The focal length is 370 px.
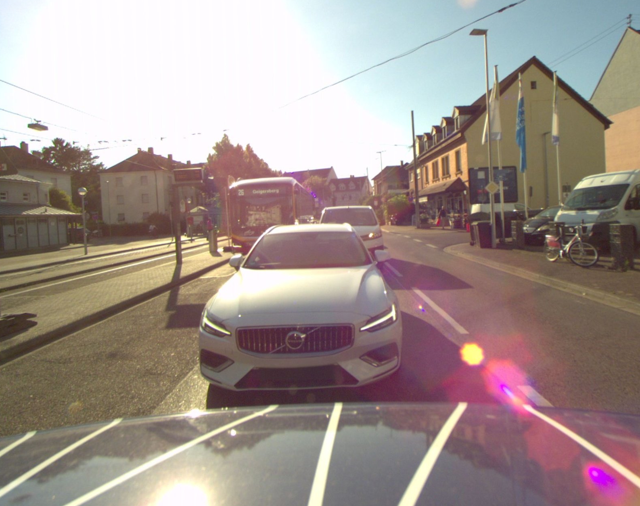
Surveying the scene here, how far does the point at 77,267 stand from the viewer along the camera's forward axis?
1644 cm

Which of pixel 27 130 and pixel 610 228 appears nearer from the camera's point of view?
pixel 610 228

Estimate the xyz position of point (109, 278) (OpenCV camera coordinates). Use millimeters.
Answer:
(-6786, 755, 12446)

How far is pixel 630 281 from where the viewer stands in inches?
293

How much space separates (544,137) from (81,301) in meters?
31.3

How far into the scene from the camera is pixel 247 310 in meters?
3.38

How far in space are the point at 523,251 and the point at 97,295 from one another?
12840 millimetres

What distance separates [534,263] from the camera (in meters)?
10.3

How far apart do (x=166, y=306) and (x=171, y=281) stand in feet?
7.96

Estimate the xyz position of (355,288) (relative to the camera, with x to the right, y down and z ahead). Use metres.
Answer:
(0.38, 0.35, 3.81)

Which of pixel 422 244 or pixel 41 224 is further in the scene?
pixel 41 224

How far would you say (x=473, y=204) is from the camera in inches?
1100

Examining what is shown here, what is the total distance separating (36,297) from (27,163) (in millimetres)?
64862

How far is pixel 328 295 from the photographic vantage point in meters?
3.60

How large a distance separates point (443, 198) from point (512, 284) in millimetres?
27771

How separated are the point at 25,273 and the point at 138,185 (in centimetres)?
4877

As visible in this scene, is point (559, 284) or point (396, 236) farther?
point (396, 236)

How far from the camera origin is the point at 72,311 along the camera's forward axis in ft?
23.8

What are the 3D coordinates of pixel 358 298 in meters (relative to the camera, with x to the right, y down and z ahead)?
(0.39, 0.42, 3.55)

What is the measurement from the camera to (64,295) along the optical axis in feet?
32.3

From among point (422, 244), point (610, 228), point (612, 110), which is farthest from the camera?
point (612, 110)

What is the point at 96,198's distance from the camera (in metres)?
68.2

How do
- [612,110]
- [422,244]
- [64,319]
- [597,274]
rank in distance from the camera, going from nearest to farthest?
1. [64,319]
2. [597,274]
3. [422,244]
4. [612,110]
